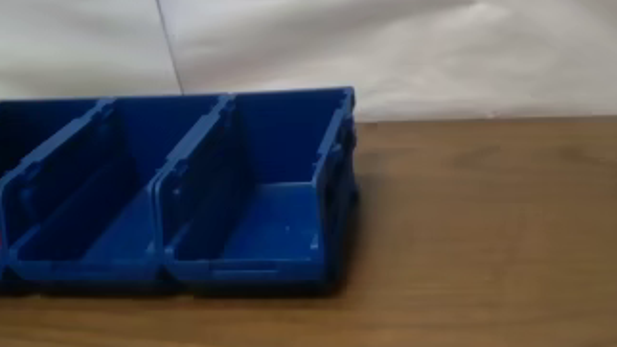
please estimate depth for the spot at pixel (527, 41)
=> 20.5 inches.
Give me the range from the camera to the spot at pixel (382, 33).
=> 21.5 inches.
Report the depth value at the spot at pixel (386, 324).
=> 14.2 inches.
I'd like the distance from the camera to the spot at pixel (125, 324).
=> 15.7 inches.
